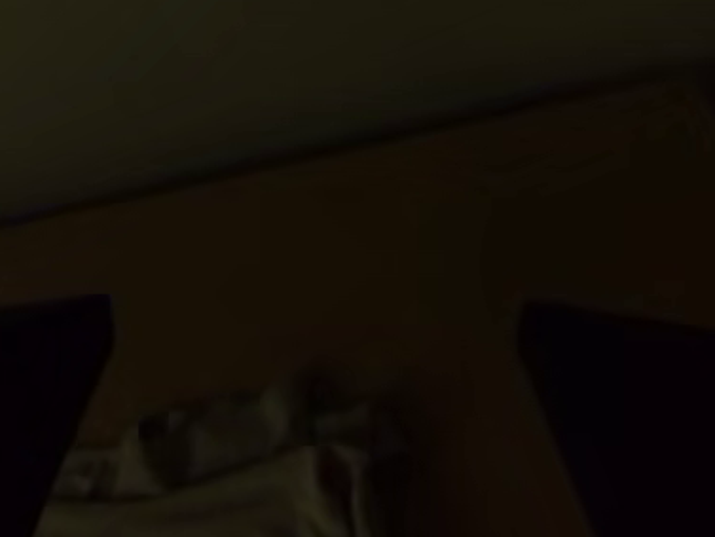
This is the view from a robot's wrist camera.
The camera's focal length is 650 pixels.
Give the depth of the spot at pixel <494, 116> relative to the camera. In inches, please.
19.9 in.
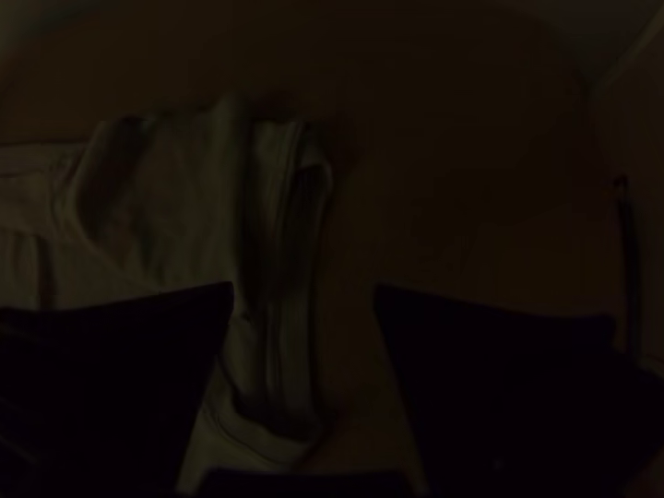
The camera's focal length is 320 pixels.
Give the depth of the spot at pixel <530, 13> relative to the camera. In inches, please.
11.2 in.
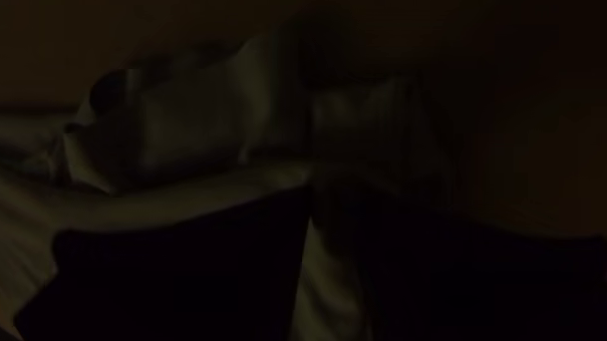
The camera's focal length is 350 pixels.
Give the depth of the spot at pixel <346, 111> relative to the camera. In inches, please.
4.5 in.
